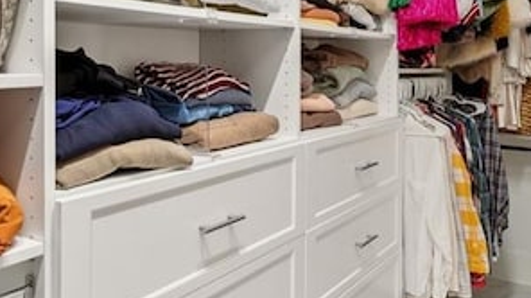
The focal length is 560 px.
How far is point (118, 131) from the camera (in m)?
1.00
